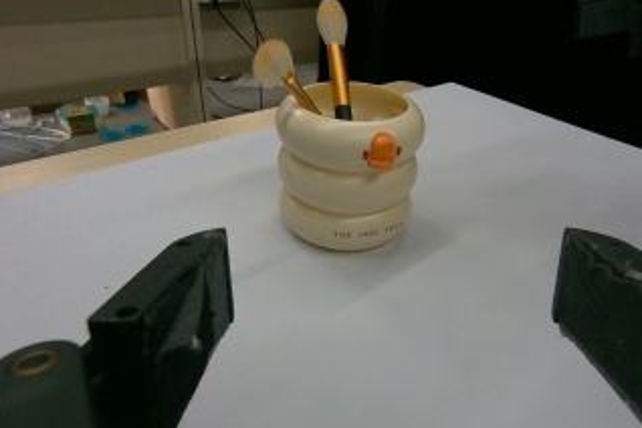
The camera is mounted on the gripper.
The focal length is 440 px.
Query: Could you tell me whether the holder would fit into a gap 0.04 m wide? Yes or no?
Result: No
Query: What is the depth value of the holder in meters? Round it. Digits only.
Result: 0.28
